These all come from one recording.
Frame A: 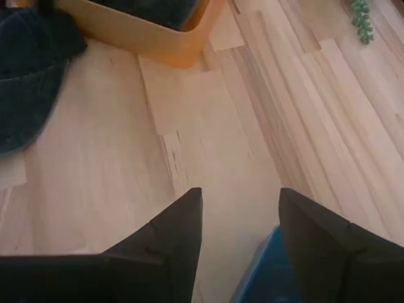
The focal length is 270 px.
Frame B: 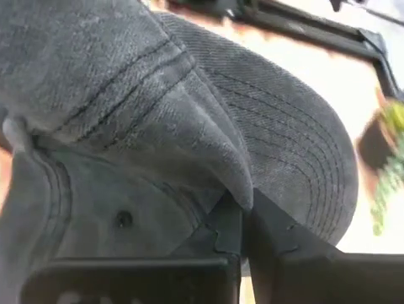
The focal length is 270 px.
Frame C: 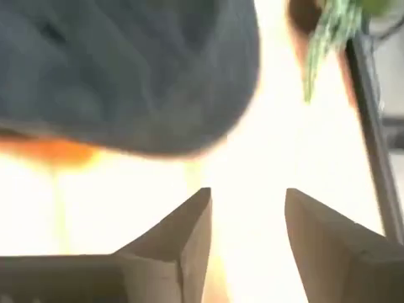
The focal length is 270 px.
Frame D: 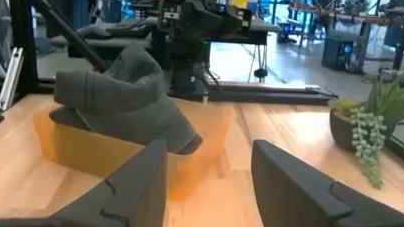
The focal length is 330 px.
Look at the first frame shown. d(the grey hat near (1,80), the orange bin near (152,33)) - 15.9 centimeters
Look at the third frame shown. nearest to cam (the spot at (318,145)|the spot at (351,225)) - The spot at (351,225)
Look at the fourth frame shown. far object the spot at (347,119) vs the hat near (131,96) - The spot at (347,119)
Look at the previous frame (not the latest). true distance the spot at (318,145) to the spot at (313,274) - 30.2 centimeters
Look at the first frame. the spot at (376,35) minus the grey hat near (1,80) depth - 7.3 centimeters
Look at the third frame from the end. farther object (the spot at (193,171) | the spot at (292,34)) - The spot at (292,34)
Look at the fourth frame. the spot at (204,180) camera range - 45.9 centimeters
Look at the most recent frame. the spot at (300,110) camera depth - 75.7 centimeters
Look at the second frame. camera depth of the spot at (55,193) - 12.9 centimeters
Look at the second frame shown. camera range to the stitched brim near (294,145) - 11.6 centimeters
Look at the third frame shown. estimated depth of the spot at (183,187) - 28.5 centimeters
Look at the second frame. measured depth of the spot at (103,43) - 8.9 centimeters
